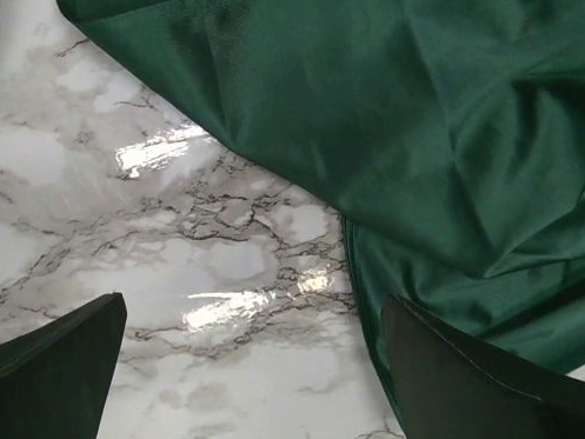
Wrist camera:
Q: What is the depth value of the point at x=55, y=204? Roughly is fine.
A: 10 inches
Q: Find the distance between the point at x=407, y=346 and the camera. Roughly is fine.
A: 5 inches
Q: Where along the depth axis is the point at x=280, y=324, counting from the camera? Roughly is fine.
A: 11 inches
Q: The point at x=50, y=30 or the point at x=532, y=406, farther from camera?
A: the point at x=50, y=30
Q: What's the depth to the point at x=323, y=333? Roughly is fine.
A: 11 inches
